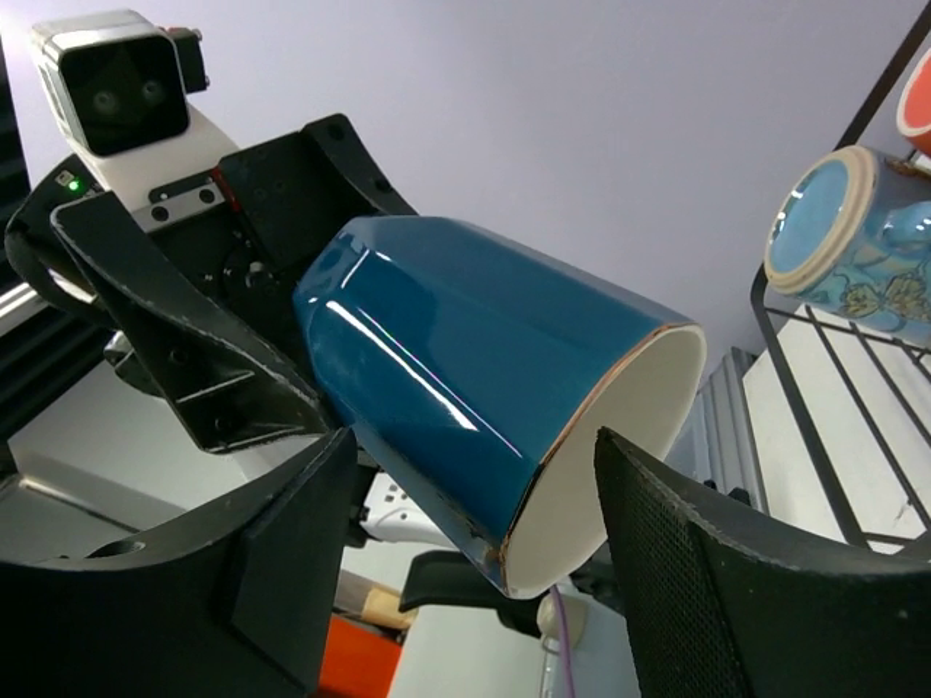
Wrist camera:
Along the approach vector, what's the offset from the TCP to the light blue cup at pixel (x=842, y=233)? 138 millimetres
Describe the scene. A glossy dark blue cup with a white inside is tilted between black gripper fingers, with another robot gripper and its camera behind it. To the right, a light blue patterned cup and part of a reddish one sit on a black wire rack. A plain pale wall is in the background.
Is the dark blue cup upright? No, it is tilted over, with its opening facing down and to the right.
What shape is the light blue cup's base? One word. Round
